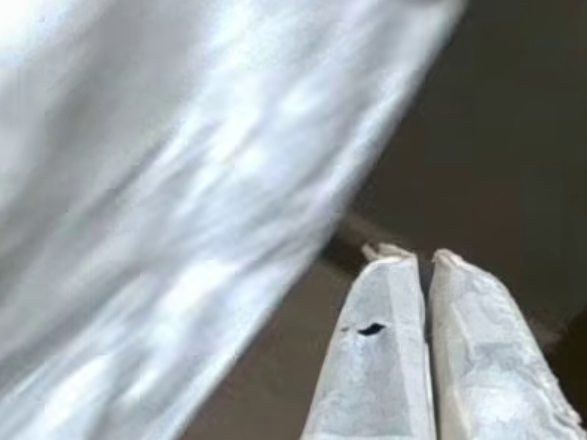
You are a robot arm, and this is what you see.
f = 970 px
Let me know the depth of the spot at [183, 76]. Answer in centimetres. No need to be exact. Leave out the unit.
27
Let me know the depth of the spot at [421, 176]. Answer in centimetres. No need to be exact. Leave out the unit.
86
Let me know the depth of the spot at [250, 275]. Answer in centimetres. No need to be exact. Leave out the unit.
30
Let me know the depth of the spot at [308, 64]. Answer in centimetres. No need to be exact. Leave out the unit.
28
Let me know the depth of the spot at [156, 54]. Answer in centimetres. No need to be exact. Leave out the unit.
26
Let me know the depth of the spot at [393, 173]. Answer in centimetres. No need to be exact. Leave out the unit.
88
